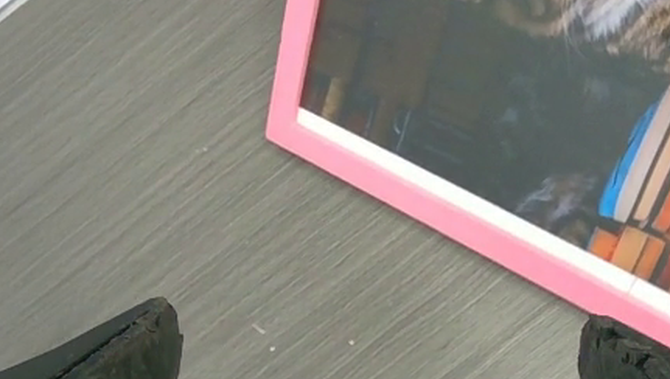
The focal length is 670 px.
**Question:** What distance is the spot at (219, 177) from the camera at?
**Answer:** 51.2 centimetres

**Question:** Does the spot at (532, 20) fall at a range of less than 20 centimetres from the camera? Write 1 for yes and 0 for no.
**Answer:** 0

**Question:** please estimate depth for the spot at (70, 303)
**Answer:** 51.5 centimetres

**Question:** Which of the spot at (572, 354) and the spot at (108, 359) is the camera farther from?
**Answer:** The spot at (572, 354)

**Question:** Is the gap between the camera and the spot at (215, 257) smaller than 32 centimetres? Write 1 for yes and 0 for no.
**Answer:** 0

